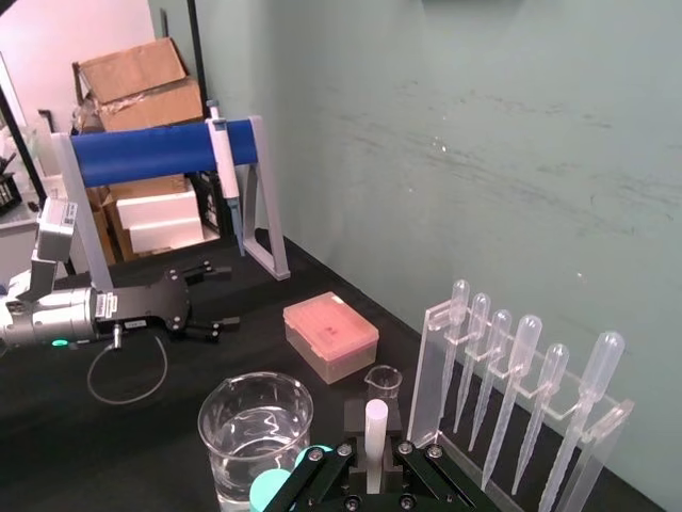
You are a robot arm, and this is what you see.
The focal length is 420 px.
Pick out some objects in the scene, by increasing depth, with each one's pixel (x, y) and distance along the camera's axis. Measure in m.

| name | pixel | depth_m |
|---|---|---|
| plastic transfer pipette | [604, 357] | 0.256 |
| white micropipette | [553, 368] | 0.279 |
| white micropipette | [529, 329] | 0.285 |
| teal round cap | [263, 489] | 0.288 |
| white micropipette | [502, 320] | 0.309 |
| white micropipette | [481, 303] | 0.329 |
| white micropipette | [457, 310] | 0.356 |
| clear test tube rack | [443, 342] | 0.386 |
| glass beaker | [252, 425] | 0.401 |
| small glass beaker | [384, 382] | 0.508 |
| plastic transfer pipette | [216, 125] | 0.630 |
| cardboard box | [137, 69] | 1.660 |
| cardboard box | [180, 101] | 1.731 |
| white box | [147, 210] | 1.745 |
| cardboard box | [173, 184] | 1.783 |
| white box | [178, 234] | 1.818 |

